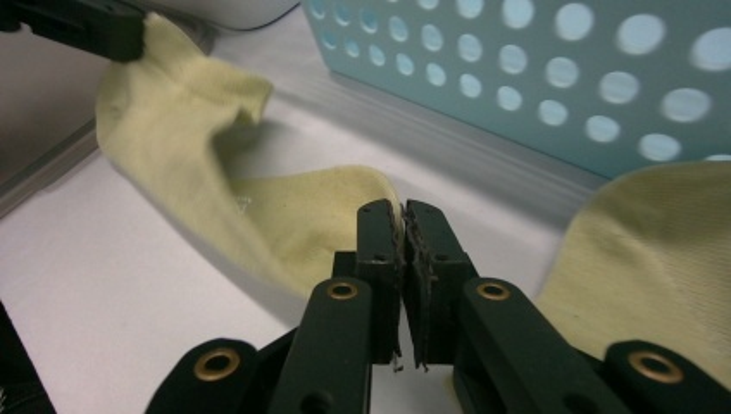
Hey, which is nearer the camera, the point at column 516, row 144 or the point at column 706, row 349?
Answer: point at column 706, row 349
Hey, which is nearer the camera, the point at column 581, row 228 or the point at column 571, row 190?
Answer: point at column 581, row 228
Hey, which is nearer the camera, the point at column 83, row 81 or the point at column 268, row 152?
Answer: point at column 268, row 152
Say the depth of the point at column 114, row 254. Use m. Number only.
Answer: 0.16
